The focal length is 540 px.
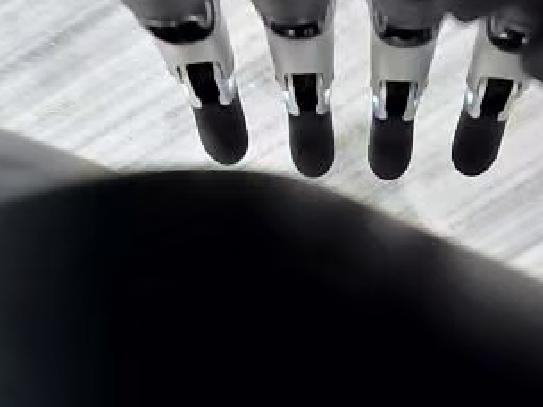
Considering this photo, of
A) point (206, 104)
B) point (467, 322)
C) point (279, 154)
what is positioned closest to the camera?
point (467, 322)

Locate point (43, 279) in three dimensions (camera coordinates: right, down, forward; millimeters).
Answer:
(-31, 11, 81)

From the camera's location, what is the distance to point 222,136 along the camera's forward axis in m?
0.166

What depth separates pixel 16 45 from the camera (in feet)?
2.587

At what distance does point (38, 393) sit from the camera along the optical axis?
0.069 metres

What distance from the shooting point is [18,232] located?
0.086 meters

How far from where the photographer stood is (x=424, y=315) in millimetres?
93

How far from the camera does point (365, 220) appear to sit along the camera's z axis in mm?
147

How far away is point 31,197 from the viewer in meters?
0.100

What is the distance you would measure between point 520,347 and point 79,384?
67mm

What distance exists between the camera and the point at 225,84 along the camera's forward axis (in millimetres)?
150

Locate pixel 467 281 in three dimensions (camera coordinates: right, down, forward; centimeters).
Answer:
(4.1, 1.6, 10.8)

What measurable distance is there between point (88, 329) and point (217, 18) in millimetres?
74

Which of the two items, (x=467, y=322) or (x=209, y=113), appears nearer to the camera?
(x=467, y=322)

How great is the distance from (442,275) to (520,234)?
25.82 inches

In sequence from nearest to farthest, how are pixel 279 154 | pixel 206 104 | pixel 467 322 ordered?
1. pixel 467 322
2. pixel 206 104
3. pixel 279 154

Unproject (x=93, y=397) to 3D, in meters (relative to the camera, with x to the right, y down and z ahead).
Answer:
(-0.020, 0.023, 0.065)

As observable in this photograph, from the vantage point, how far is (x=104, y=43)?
77.1 cm

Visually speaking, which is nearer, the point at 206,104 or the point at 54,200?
the point at 54,200

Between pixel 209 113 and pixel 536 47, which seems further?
pixel 209 113

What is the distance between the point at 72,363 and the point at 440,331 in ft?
0.183

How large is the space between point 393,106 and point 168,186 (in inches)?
2.38

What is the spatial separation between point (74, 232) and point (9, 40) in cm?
78.3
